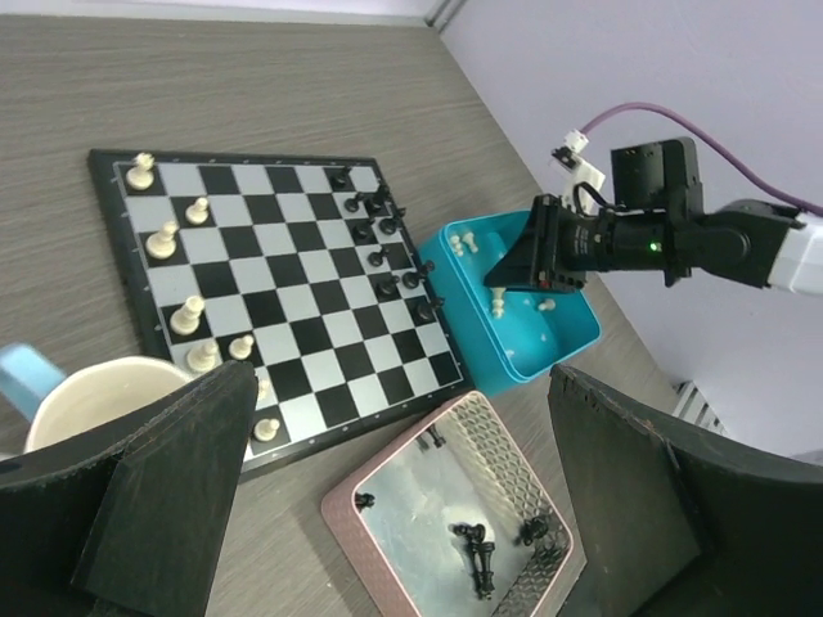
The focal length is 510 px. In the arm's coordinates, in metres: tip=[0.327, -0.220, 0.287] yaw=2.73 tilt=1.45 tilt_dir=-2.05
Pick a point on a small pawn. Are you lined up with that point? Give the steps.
Small pawn: at (198, 211)
Spot straight below the gripper: (200, 513)
Error right in the image ≈ -0.055 m
Error up in the image ≈ 0.218 m
Image right, in the arm's axes = (cos(yaw), sin(yaw)) = (cos(2.73), sin(2.73)) = (-0.916, 0.400)
Image up, in the arm's axes = (-sin(yaw), cos(yaw)) = (-0.400, -0.916)
Move = error right · image right + error up · image up = -0.055 · (-0.916, 0.400) + 0.218 · (-0.400, -0.916) = (-0.037, -0.222) m
Target = tip + move = (0.327, -0.220) + (-0.037, -0.222) = (0.290, -0.442) m
Distance to move = √((-0.037)² + (-0.222)²) = 0.225 m
Lined up (within 0.02 m)? 0.225 ≥ 0.02, so no
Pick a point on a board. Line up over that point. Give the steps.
Board: at (278, 266)
Spot straight below the gripper: (200, 513)
Error right in the image ≈ 0.019 m
Error up in the image ≈ 0.201 m
Image right, in the arm's axes = (cos(yaw), sin(yaw)) = (cos(2.73), sin(2.73)) = (-0.916, 0.400)
Image up, in the arm's axes = (-sin(yaw), cos(yaw)) = (-0.400, -0.916)
Move = error right · image right + error up · image up = 0.019 · (-0.916, 0.400) + 0.201 · (-0.400, -0.916) = (-0.098, -0.177) m
Target = tip + move = (0.327, -0.220) + (-0.098, -0.177) = (0.229, -0.397) m
Distance to move = √((-0.098)² + (-0.177)²) = 0.202 m
Lined up to begin with (within 0.02 m)? 0.202 ≥ 0.02, so no
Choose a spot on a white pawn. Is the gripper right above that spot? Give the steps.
White pawn: at (161, 244)
Spot straight below the gripper: (200, 513)
Error right in the image ≈ -0.074 m
Error up in the image ≈ 0.179 m
Image right, in the arm's axes = (cos(yaw), sin(yaw)) = (cos(2.73), sin(2.73)) = (-0.916, 0.400)
Image up, in the arm's axes = (-sin(yaw), cos(yaw)) = (-0.400, -0.916)
Move = error right · image right + error up · image up = -0.074 · (-0.916, 0.400) + 0.179 · (-0.400, -0.916) = (-0.004, -0.194) m
Target = tip + move = (0.327, -0.220) + (-0.004, -0.194) = (0.323, -0.414) m
Distance to move = √((-0.004)² + (-0.194)²) = 0.194 m
Lined up (within 0.02 m)? 0.194 ≥ 0.02, so no
